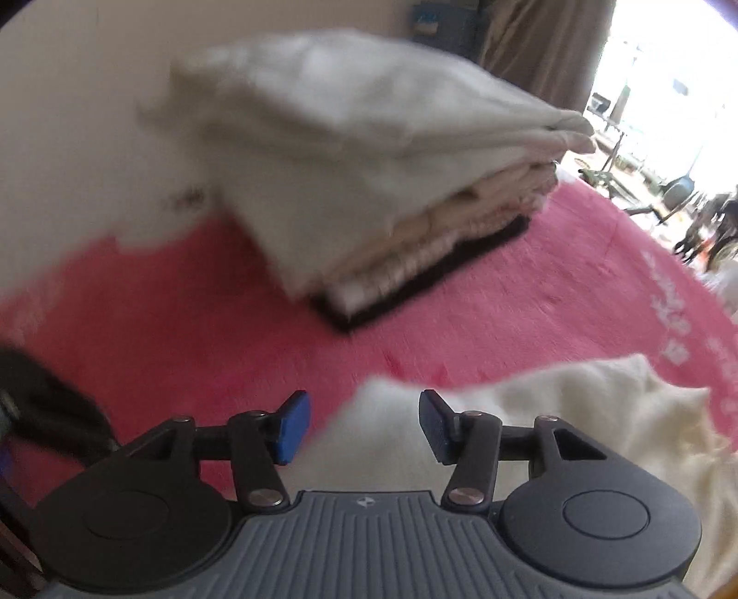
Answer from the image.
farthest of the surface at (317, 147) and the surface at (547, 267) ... The surface at (547, 267).
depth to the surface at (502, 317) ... 10.3 in.
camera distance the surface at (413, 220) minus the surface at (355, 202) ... 1.9 in.
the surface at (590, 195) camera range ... 16.3 in.
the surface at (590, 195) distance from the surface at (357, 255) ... 16.7 in.
